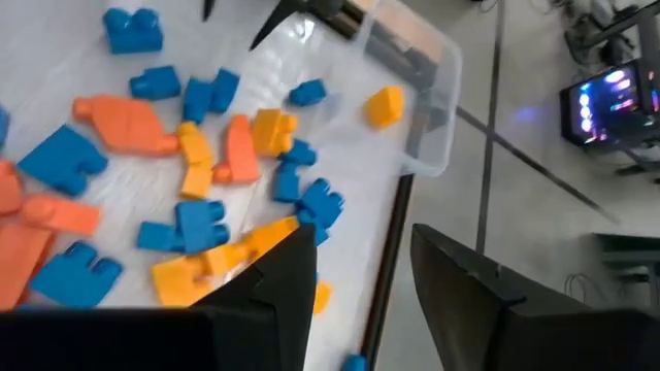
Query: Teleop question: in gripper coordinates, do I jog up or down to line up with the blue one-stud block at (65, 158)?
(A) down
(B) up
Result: A
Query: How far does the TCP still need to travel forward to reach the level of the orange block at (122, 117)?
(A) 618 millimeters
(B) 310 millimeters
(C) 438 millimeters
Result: B
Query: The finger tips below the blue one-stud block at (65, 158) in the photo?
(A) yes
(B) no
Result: A
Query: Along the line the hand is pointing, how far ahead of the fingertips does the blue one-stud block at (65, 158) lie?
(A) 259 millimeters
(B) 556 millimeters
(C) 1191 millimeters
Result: A
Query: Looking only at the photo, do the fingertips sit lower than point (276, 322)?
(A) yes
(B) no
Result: B
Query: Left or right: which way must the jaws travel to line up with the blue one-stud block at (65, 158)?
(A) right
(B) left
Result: B
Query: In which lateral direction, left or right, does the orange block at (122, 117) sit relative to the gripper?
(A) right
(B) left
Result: B
